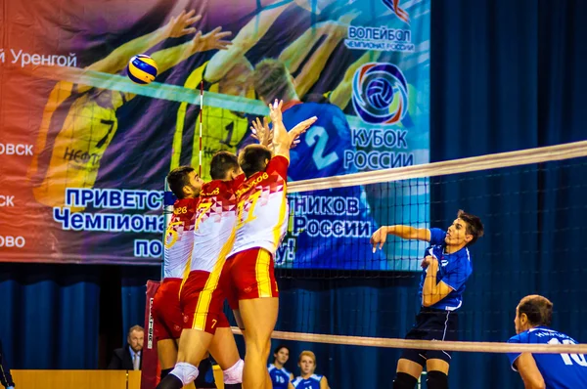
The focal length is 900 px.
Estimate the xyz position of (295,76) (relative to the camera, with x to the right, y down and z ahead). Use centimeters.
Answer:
(4, -170, 1305)

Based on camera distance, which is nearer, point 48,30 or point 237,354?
point 237,354

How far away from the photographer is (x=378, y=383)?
1348 centimetres

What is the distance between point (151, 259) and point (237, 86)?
2717 mm

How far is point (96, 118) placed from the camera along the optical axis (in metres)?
12.2

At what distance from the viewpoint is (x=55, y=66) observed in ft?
39.6

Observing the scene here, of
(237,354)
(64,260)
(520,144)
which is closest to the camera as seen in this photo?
(237,354)

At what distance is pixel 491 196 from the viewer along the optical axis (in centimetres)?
1405

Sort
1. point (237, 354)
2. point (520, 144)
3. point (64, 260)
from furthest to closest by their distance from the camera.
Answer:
point (520, 144)
point (64, 260)
point (237, 354)

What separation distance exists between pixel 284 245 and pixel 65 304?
3.11 metres

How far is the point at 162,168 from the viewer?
40.4 ft

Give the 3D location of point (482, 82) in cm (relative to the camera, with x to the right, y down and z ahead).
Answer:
(299, -177, 1429)

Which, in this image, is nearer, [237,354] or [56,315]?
[237,354]

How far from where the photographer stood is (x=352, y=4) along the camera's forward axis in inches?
525

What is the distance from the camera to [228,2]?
12.9 metres

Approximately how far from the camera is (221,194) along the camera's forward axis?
7305mm

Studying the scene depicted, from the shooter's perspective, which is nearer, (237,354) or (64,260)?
(237,354)

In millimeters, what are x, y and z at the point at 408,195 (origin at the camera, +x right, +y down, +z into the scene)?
(1678, 21, 13195)

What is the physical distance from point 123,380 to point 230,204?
4868 mm

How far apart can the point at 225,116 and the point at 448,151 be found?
11.9ft

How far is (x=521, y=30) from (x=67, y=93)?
7.21 m

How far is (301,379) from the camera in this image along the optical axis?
12336mm

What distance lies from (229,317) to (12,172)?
3.80 meters
